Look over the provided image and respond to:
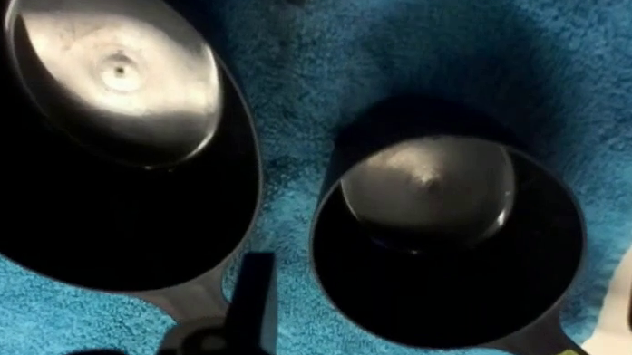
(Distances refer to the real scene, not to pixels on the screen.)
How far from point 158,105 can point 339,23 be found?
0.062m

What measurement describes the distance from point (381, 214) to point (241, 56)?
0.076m

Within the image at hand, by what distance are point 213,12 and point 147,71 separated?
2.8cm

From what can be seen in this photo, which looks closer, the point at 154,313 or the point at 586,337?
the point at 154,313

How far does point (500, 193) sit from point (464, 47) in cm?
5.8

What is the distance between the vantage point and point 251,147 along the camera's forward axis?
178 millimetres

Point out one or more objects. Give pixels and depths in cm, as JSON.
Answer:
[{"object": "smaller pot", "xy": [445, 287], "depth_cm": 23.8}, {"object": "larger pot", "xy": [55, 170], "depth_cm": 20.6}]

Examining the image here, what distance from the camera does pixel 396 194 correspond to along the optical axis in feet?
0.760

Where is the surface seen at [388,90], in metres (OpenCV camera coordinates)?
(0.023, -0.027, 0.208)

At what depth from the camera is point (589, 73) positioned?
20.6 centimetres

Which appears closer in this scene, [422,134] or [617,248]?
[422,134]

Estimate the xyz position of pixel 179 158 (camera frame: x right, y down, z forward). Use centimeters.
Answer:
(-4.4, -0.6, 21.9)

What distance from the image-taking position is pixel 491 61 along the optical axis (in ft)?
0.671

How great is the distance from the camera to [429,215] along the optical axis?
0.237 meters

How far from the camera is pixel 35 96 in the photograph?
20.4 cm

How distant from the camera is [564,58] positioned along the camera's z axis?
0.203 m

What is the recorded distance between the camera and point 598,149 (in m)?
0.222

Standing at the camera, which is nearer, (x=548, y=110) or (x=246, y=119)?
(x=246, y=119)
